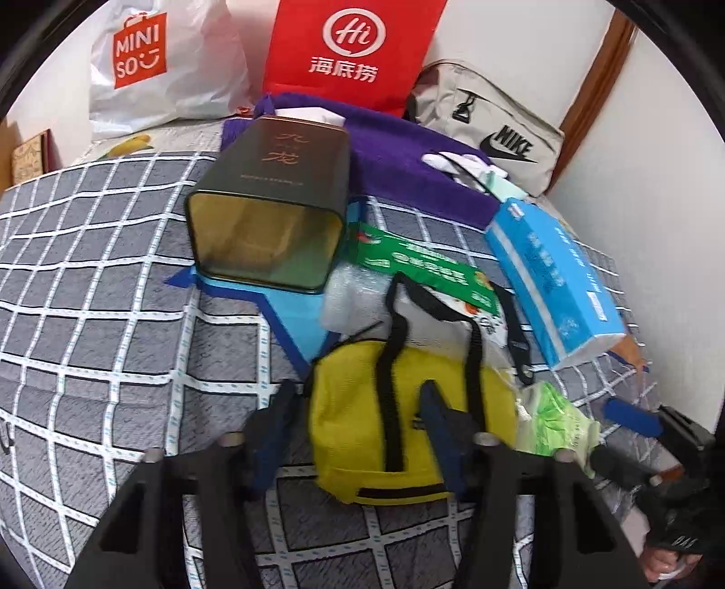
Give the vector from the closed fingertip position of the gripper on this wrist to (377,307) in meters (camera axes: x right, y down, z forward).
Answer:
(0.010, -0.038, 0.004)

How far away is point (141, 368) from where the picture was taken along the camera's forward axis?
10.4cm

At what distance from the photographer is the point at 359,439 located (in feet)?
0.314

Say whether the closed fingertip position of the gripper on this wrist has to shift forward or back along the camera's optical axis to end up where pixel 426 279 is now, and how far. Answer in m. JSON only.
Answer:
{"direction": "forward", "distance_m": 0.051}

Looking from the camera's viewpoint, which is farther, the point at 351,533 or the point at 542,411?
the point at 542,411

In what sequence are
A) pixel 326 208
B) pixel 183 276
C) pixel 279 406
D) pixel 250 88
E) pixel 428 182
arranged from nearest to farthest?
pixel 279 406 < pixel 326 208 < pixel 183 276 < pixel 428 182 < pixel 250 88

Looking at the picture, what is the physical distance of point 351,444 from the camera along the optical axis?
9.3 centimetres

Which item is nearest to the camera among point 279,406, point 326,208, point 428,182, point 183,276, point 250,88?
point 279,406

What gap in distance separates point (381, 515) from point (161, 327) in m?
0.143

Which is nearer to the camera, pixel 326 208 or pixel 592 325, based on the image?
pixel 326 208

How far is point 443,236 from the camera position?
0.237 metres

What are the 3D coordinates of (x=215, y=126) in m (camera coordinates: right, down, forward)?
(-0.187, -0.248, 0.267)

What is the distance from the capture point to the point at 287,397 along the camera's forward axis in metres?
0.097

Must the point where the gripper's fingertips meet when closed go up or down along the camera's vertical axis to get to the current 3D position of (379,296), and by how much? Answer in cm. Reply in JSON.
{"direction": "up", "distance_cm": 4.4}

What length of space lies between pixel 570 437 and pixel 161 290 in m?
0.263

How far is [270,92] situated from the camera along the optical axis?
30.1 cm

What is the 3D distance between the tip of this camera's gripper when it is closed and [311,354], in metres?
0.029

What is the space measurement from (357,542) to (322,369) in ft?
0.265

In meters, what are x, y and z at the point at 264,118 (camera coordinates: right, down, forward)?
(-0.070, -0.148, 0.162)

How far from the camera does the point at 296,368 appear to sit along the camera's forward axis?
0.133 meters

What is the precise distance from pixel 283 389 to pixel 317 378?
0.014m

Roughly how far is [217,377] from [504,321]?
19.6cm

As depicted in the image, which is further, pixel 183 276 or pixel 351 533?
pixel 183 276

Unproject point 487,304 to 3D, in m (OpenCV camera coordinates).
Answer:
(0.097, -0.008, 0.192)

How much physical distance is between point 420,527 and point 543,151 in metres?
0.615

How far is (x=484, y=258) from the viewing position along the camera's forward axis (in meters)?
0.242

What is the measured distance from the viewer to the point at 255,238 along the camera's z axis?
0.418 ft
